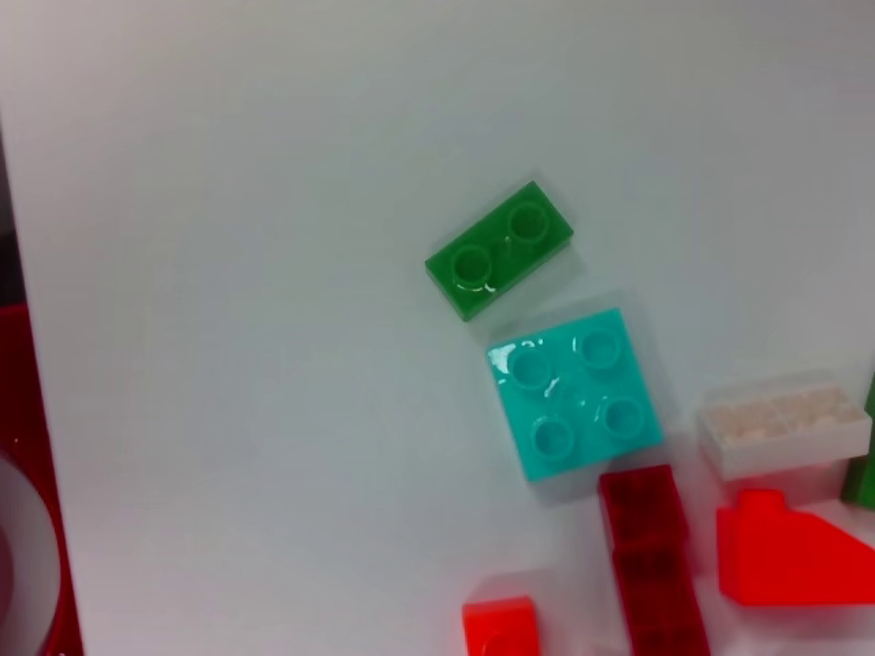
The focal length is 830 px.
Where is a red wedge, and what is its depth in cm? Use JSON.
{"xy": [793, 554], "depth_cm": 17.4}
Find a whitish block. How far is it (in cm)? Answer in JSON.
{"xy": [782, 425], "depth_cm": 17.8}
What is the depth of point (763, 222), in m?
0.194
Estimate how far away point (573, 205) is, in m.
0.195
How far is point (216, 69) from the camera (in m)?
0.201
